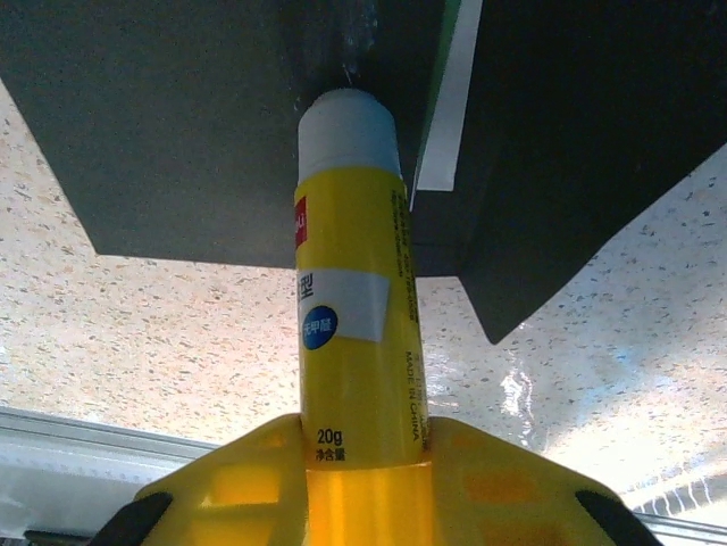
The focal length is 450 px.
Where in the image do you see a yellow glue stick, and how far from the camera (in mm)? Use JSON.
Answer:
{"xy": [353, 308], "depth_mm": 83}

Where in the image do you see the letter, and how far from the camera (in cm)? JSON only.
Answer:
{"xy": [453, 102], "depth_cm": 10.7}

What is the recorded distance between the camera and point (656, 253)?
5.59 inches

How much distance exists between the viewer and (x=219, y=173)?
0.126 m

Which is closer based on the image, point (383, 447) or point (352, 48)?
point (383, 447)

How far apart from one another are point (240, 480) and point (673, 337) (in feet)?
0.585

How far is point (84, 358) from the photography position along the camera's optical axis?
22.0 centimetres

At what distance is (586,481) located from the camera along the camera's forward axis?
0.212 feet

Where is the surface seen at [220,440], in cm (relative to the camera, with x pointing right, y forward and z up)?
(-9.6, 29.6, -10.9)

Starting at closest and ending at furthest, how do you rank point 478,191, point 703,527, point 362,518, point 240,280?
point 362,518, point 478,191, point 240,280, point 703,527

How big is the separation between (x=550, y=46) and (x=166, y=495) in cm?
11.0

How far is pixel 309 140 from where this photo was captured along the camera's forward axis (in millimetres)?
98

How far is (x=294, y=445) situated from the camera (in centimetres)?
7.8

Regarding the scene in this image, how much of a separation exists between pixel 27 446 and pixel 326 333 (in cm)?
36.4

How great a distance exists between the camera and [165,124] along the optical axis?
0.115m

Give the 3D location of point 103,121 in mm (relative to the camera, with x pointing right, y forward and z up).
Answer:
(-69, 116, 41)

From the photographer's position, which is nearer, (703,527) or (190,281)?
(190,281)

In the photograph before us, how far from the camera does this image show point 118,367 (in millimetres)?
225

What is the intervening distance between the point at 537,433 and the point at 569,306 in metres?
0.124
